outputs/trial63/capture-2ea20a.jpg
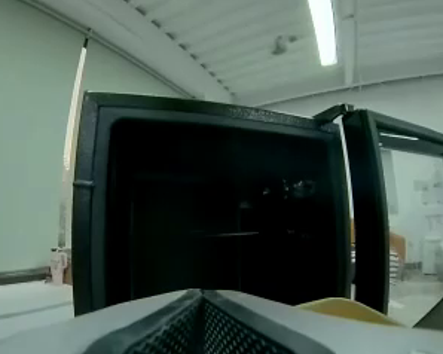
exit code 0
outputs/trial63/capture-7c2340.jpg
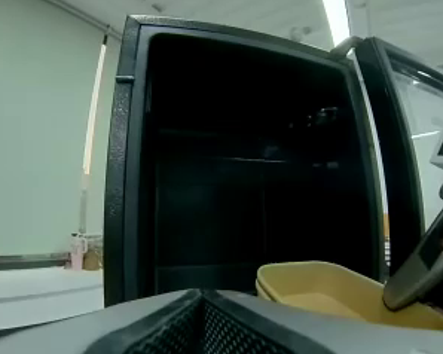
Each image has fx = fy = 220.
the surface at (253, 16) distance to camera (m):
2.23
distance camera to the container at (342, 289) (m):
0.22
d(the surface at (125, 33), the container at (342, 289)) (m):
0.40
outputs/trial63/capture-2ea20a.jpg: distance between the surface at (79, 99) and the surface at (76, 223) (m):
1.95
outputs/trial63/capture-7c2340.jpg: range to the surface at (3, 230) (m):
1.05
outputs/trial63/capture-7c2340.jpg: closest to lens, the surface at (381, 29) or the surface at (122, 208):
surface at (122, 208)
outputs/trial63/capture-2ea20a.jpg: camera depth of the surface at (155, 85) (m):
2.54
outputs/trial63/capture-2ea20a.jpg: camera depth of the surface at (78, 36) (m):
1.62
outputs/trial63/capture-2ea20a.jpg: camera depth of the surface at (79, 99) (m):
1.66
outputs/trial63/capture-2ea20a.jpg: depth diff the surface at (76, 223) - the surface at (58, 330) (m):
0.14
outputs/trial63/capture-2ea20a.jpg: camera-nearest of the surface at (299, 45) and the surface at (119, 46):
surface at (119, 46)
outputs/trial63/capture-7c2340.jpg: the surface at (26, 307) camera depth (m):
0.89
